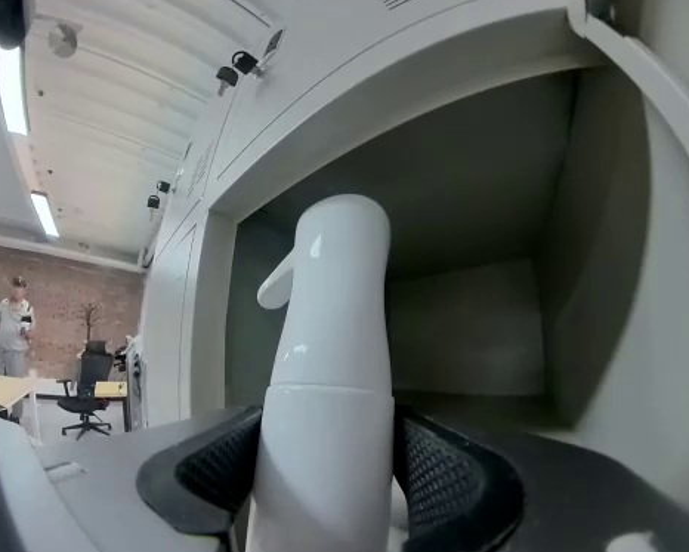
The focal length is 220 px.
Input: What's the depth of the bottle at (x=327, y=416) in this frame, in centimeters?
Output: The depth is 6.4 cm.
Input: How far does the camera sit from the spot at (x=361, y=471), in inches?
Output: That's 2.4 in.
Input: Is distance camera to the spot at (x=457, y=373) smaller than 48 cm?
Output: yes
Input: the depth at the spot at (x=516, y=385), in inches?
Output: 12.0 in from the camera.
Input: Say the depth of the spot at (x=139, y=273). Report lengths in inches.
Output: Looks like 117.7 in.
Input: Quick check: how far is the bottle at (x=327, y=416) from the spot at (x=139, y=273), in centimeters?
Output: That's roughly 457.7 cm.
